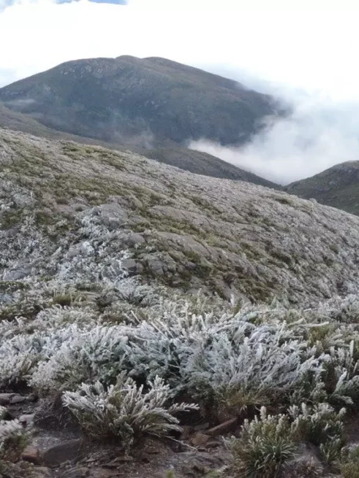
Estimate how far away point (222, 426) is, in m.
4.45
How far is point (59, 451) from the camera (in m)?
4.10
